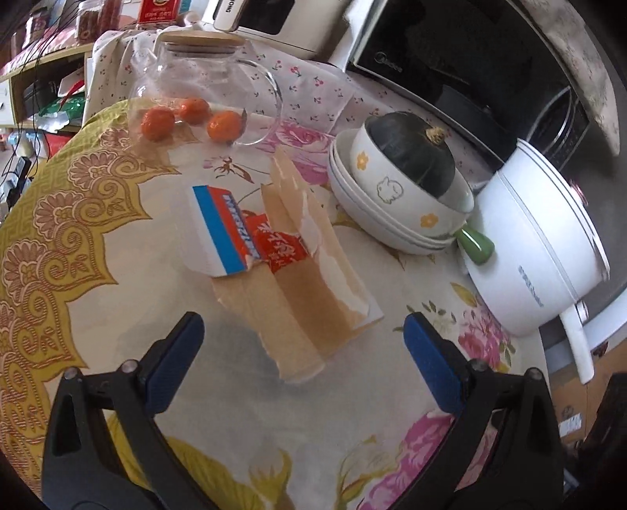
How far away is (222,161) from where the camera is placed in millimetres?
226

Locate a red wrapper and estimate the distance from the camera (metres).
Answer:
[280,247], 0.187 metres

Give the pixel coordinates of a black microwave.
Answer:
(451, 59)

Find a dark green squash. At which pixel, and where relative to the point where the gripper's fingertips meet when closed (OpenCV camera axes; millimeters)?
(412,149), offset (93, -117, 48)

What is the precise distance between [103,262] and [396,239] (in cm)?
23.7

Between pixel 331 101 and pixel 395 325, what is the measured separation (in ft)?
0.99

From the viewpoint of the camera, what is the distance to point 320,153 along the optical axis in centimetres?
29.8

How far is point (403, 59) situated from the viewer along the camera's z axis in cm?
21.7

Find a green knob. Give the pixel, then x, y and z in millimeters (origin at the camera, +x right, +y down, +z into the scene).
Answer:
(476, 245), at (171, -1, 193)

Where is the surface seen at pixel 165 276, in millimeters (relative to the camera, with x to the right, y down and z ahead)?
(-90, 19, 140)

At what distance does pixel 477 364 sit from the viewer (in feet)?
0.21

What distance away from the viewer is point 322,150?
301 millimetres

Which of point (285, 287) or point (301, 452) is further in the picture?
point (285, 287)

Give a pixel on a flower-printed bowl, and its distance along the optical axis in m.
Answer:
(392, 184), 0.186 m

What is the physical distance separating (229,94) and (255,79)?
106 millimetres

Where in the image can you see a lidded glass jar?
(208, 90)

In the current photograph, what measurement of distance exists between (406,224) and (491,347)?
0.629ft

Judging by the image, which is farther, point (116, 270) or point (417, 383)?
point (417, 383)

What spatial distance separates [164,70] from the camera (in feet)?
0.46

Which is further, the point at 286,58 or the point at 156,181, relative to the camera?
the point at 286,58

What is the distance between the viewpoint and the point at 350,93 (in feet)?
0.94

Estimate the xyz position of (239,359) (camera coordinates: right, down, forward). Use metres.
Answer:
(-0.037, 0.066, 0.128)

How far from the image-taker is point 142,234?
0.15 meters
